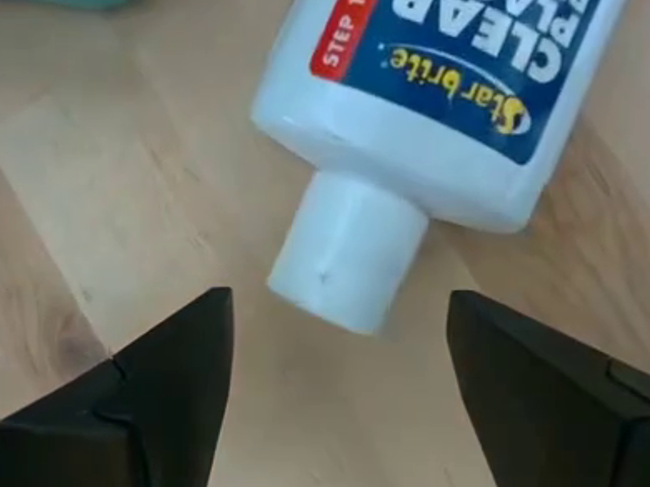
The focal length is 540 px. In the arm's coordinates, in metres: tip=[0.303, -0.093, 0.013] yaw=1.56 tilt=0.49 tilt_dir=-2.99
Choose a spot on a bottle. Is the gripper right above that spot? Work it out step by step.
Bottle: at (452, 19)
Going straight down, the gripper lands at: (348, 316)
Offset right in the picture ≈ 0.020 m
Offset up in the picture ≈ 0.056 m
Picture right, in the arm's axes = (cos(yaw), sin(yaw)) = (cos(1.56), sin(1.56)) = (0.011, 1.000)
Picture up, in the arm's axes = (-sin(yaw), cos(yaw)) = (-1.000, 0.011)
Move = offset right × picture right + offset up × picture up = 0.020 × (0.011, 1.000) + 0.056 × (-1.000, 0.011) = (-0.056, 0.021) m
Goal = tip + move = (0.303, -0.093) + (-0.056, 0.021) = (0.247, -0.072) m
Distance to move = √((-0.056)² + 0.021²) = 0.060 m
Lined up (within 0.02 m)? 0.060 ≥ 0.02, so no
